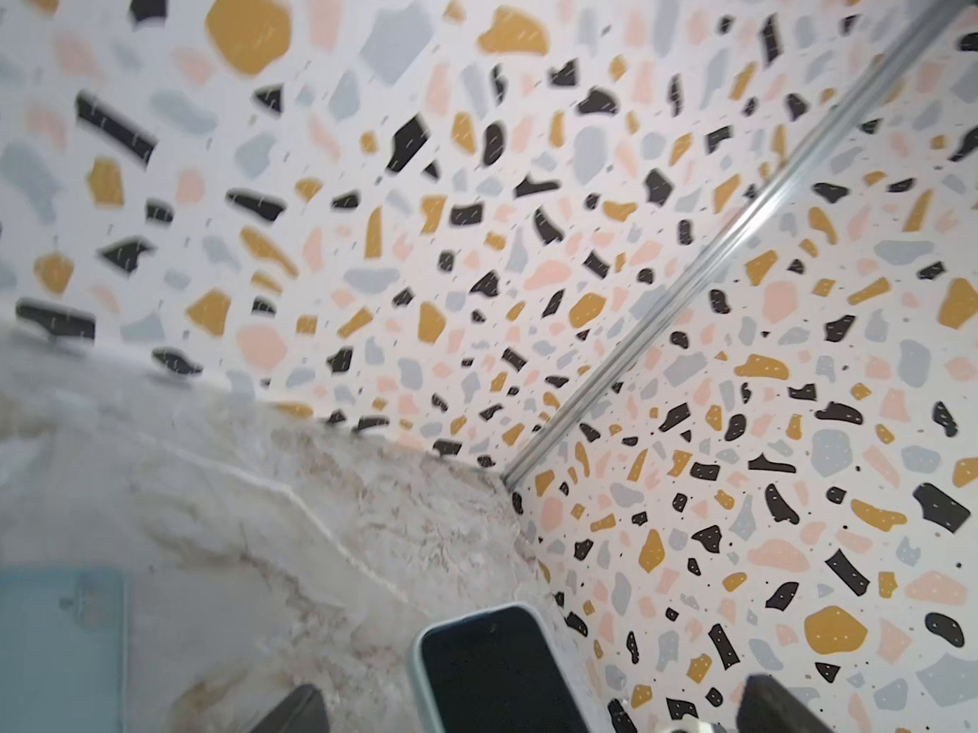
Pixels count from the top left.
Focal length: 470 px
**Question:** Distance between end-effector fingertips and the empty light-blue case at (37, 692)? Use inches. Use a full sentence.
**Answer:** The distance from the fingertips to the empty light-blue case at (37, 692) is 14.9 in.

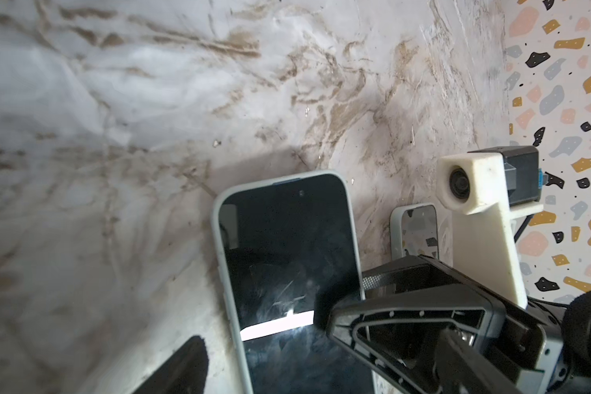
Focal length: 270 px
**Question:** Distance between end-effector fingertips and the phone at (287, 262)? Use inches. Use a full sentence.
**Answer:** The distance from the fingertips to the phone at (287, 262) is 1.8 in.

